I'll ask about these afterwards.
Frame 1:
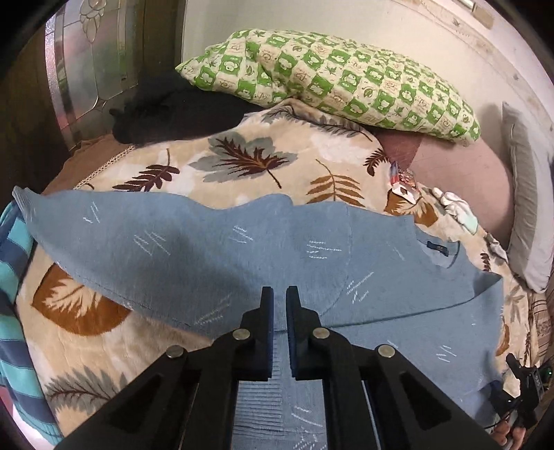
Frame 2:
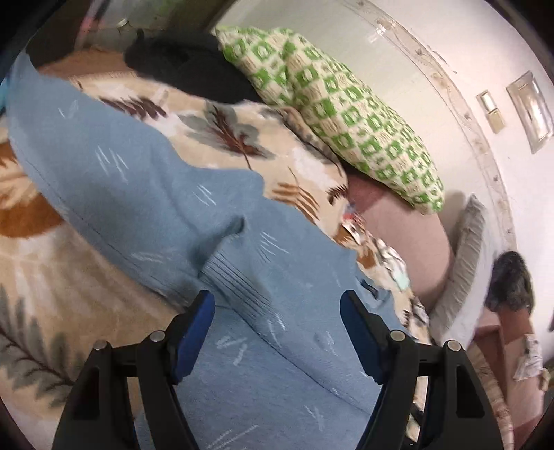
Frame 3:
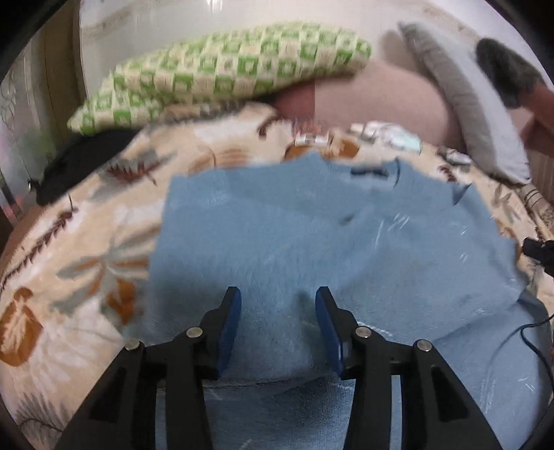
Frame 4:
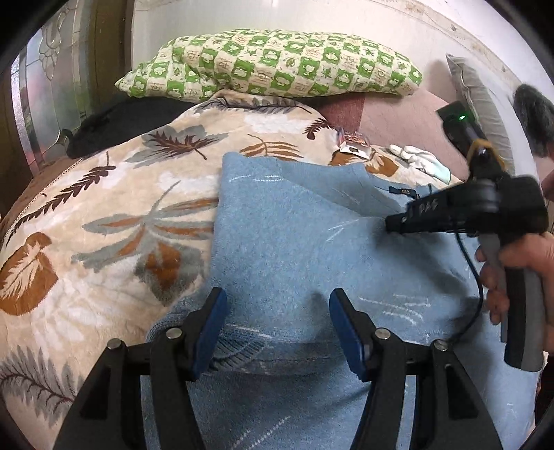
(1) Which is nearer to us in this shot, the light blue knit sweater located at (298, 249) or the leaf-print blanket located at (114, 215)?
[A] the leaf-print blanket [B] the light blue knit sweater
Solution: B
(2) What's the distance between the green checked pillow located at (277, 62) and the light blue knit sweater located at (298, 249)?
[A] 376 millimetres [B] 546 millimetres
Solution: A
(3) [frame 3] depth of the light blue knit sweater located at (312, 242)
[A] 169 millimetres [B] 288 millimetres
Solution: A
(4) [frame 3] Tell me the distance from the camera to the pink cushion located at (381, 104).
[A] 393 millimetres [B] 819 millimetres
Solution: A
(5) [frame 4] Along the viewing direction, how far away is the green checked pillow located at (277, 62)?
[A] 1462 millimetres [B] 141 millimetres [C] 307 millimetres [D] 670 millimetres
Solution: C
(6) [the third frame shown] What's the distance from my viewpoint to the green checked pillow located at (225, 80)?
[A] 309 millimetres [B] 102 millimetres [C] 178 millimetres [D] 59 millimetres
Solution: A
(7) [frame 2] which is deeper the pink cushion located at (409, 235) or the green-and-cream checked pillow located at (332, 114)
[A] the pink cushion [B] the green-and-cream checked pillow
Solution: A
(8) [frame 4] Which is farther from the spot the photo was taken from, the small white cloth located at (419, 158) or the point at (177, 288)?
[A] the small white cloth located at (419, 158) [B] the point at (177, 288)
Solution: A
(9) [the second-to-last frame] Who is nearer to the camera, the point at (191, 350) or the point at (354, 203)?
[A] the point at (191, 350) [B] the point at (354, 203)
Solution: A
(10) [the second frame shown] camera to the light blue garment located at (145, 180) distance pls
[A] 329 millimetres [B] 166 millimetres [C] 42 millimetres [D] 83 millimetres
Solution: B
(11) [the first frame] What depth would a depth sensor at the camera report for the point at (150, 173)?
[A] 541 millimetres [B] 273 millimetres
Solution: B
